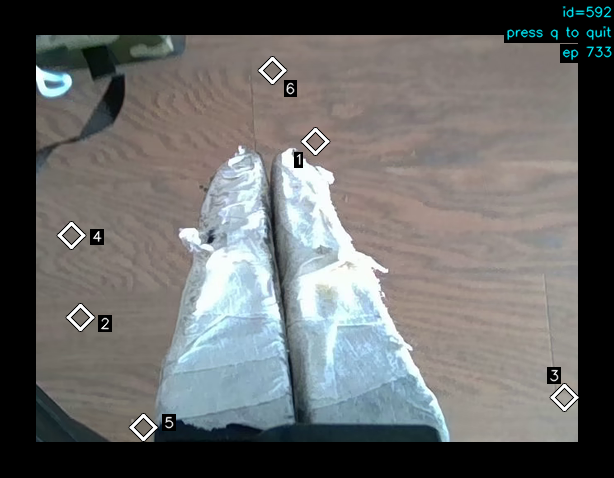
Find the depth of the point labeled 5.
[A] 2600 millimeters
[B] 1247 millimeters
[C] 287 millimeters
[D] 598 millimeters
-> D
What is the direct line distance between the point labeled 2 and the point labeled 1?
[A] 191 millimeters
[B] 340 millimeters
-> B
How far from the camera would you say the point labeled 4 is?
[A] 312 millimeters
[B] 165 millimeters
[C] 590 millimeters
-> C
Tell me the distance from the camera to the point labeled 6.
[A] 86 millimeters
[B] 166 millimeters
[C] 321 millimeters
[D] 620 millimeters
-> D
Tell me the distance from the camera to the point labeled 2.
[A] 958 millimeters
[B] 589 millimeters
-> B
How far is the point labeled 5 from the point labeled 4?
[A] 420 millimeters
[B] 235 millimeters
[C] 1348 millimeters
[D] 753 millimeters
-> B
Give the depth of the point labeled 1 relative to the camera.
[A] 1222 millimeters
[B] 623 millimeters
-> B
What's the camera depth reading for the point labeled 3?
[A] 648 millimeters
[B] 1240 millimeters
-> A
